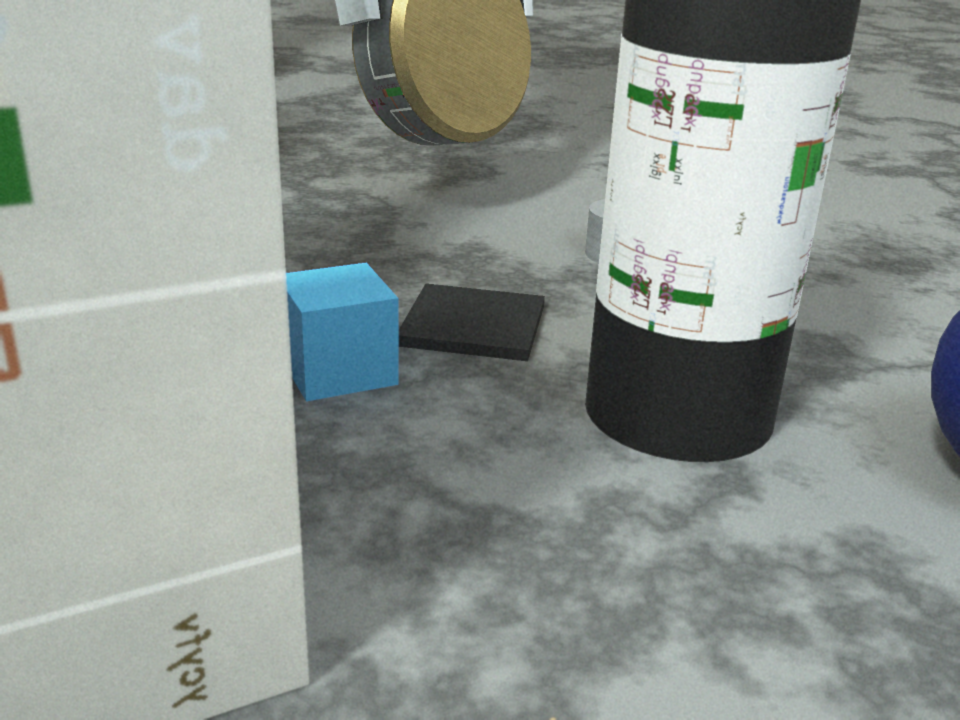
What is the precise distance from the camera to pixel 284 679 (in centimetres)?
20.8

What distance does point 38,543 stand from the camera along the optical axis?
168mm

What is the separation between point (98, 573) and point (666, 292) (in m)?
0.163

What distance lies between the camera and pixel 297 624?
20.3 cm

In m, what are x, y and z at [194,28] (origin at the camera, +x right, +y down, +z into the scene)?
(-0.041, -0.048, 0.144)

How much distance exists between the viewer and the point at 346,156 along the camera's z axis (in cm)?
55.8

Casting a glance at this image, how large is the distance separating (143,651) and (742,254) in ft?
0.572

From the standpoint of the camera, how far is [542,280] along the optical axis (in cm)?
41.2

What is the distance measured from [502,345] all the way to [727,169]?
4.62 inches

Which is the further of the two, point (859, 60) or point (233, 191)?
point (859, 60)

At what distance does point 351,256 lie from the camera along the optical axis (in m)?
0.427

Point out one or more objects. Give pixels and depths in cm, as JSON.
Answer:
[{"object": "tile", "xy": [472, 322], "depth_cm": 36.3}]

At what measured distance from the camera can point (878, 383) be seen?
1.125 ft

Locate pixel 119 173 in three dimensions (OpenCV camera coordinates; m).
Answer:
(-0.054, -0.028, 0.148)

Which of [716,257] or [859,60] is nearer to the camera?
[716,257]

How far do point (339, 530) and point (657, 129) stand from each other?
0.133 meters

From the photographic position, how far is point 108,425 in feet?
0.541

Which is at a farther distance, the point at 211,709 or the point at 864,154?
the point at 864,154
